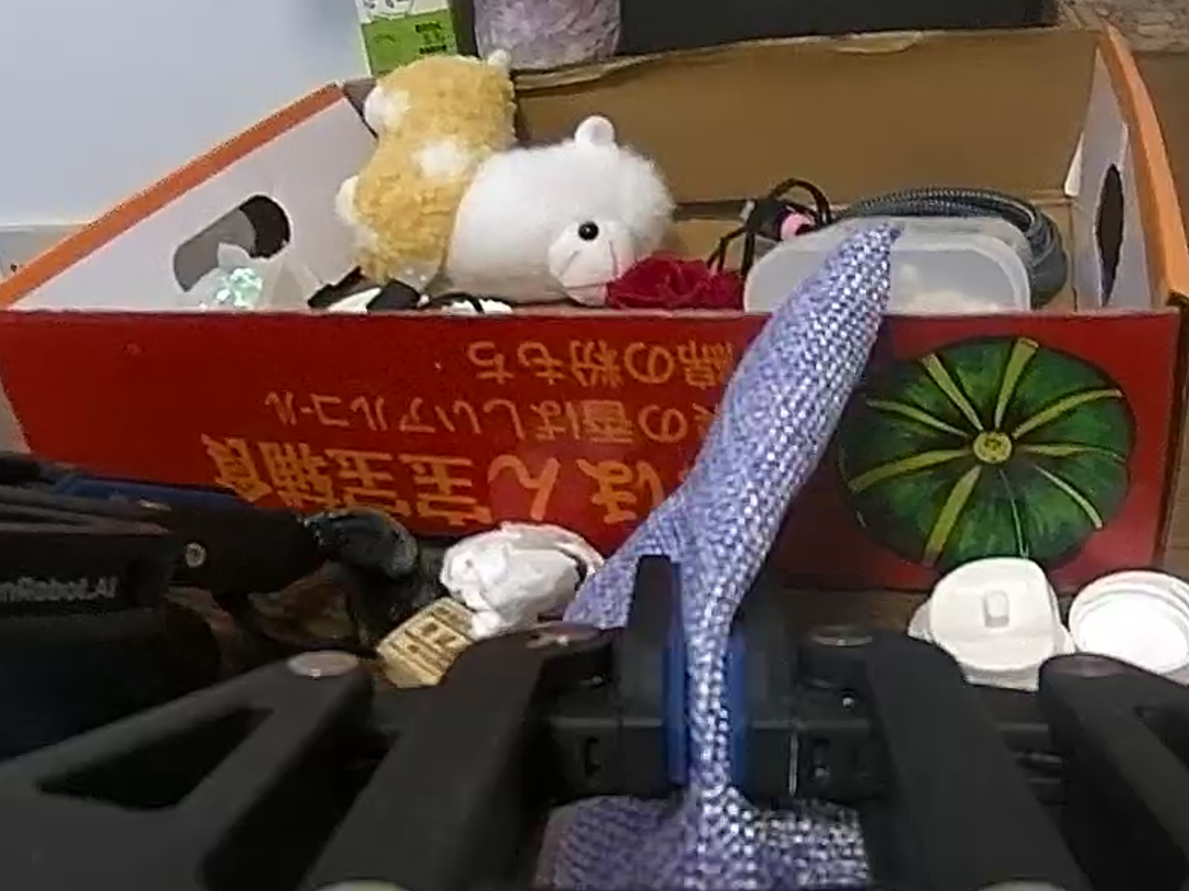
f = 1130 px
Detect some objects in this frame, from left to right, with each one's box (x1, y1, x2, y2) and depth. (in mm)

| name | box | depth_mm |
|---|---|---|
| yellow plush toy | [335, 50, 517, 289] | 412 |
| crumpled white tissue | [441, 523, 602, 638] | 233 |
| white bear plush toy | [444, 117, 673, 306] | 387 |
| white plastic cap | [908, 558, 1068, 691] | 207 |

